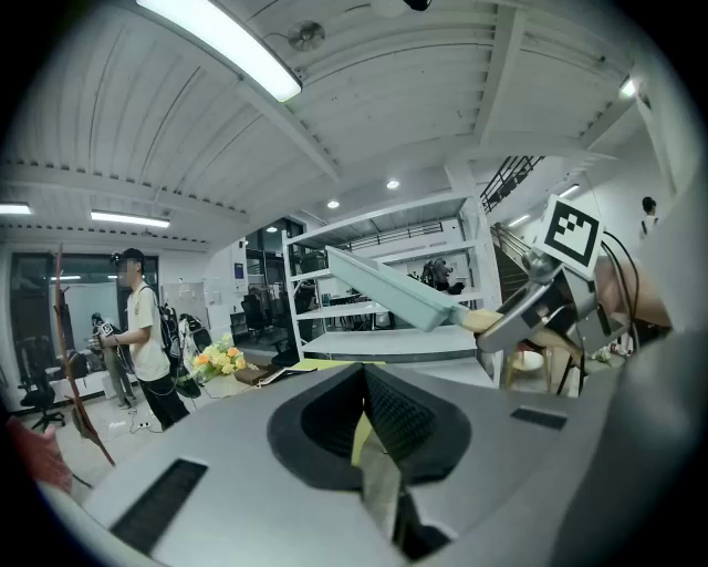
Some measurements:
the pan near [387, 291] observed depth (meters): 0.18
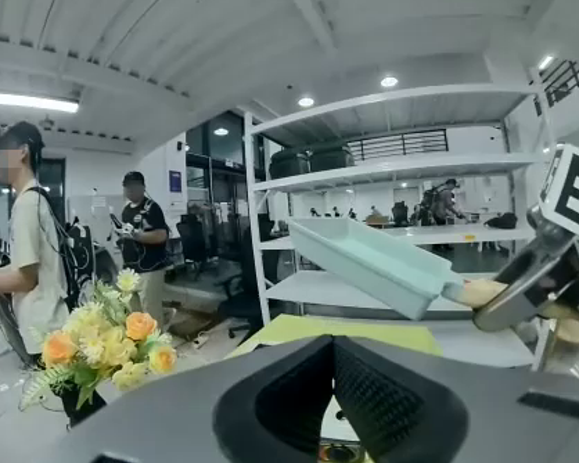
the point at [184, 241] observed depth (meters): 3.66
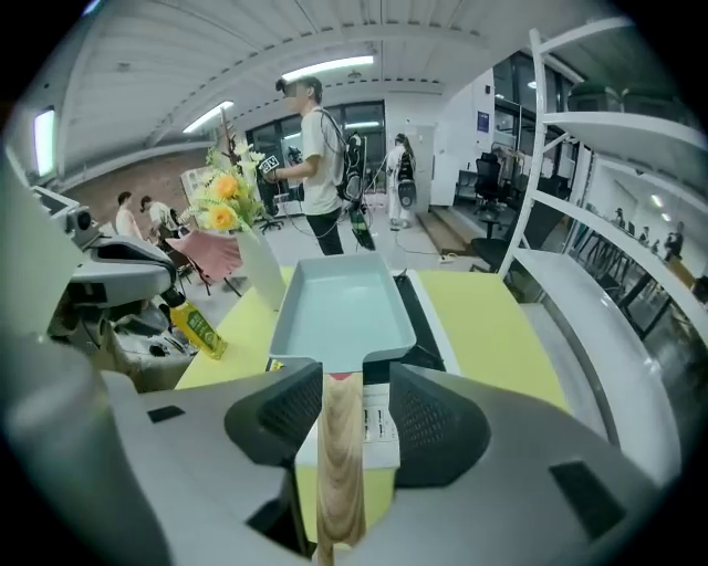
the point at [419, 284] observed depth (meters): 0.32
